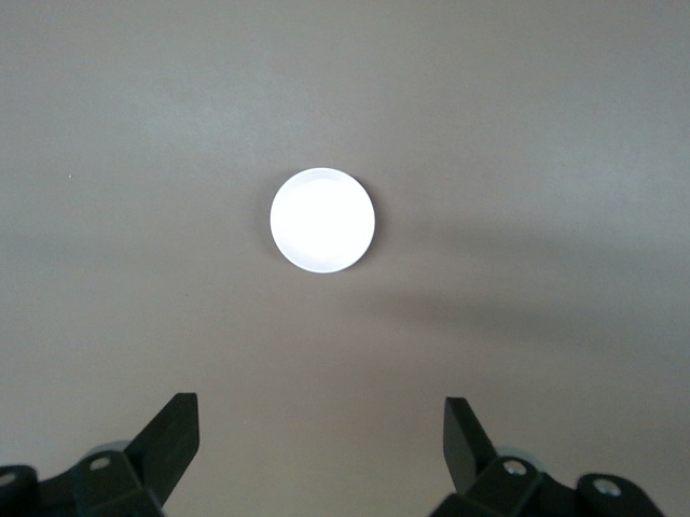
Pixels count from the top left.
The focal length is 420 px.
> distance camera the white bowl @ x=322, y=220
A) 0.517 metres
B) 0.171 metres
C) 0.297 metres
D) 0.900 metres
A
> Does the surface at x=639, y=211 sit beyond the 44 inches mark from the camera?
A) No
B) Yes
A
